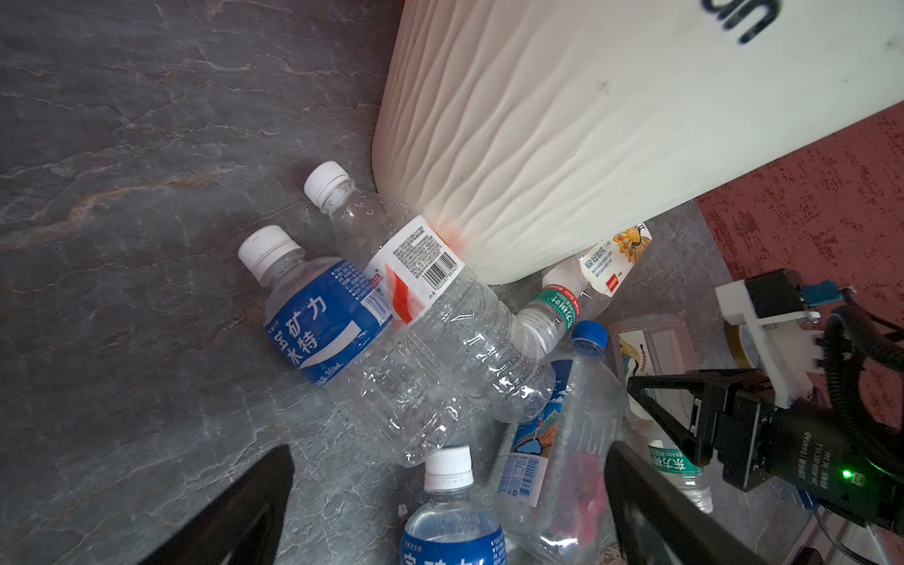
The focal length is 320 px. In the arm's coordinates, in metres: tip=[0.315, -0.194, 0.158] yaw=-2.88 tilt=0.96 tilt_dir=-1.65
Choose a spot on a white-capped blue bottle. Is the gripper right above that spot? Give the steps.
White-capped blue bottle: at (450, 528)
Where the gripper would land: (351, 447)
Error right in the image ≈ 0.050 m
Error up in the image ≈ -0.039 m
Image right, in the arm's axes = (cos(yaw), sin(yaw)) = (cos(-2.88), sin(-2.88)) = (-0.966, -0.259)
Image up, in the arm's axes = (-sin(yaw), cos(yaw)) = (0.259, -0.966)
Move = error right × image right + error up × image up = 0.050 × (-0.966, -0.259) + (-0.039) × (0.259, -0.966) = (-0.058, 0.025) m
Goal = tip + move = (0.315, -0.194) + (-0.058, 0.025) = (0.257, -0.169) m
Length of the move = √((-0.058)² + 0.025²) = 0.063 m
Lined up (within 0.02 m)? 0.063 ≥ 0.02, so no
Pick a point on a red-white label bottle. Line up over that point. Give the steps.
Red-white label bottle: at (420, 302)
Where the gripper would land: (351, 447)
Error right in the image ≈ 0.025 m
Error up in the image ≈ 0.081 m
Image right, in the arm's axes = (cos(yaw), sin(yaw)) = (cos(-2.88), sin(-2.88)) = (-0.966, -0.259)
Image up, in the arm's axes = (-sin(yaw), cos(yaw)) = (0.259, -0.966)
Move = error right × image right + error up × image up = 0.025 × (-0.966, -0.259) + 0.081 × (0.259, -0.966) = (-0.003, -0.085) m
Goal = tip + move = (0.315, -0.194) + (-0.003, -0.085) = (0.312, -0.279) m
Length of the move = √((-0.003)² + (-0.085)²) = 0.085 m
Already lined up (within 0.02 m)? 0.085 ≥ 0.02, so no
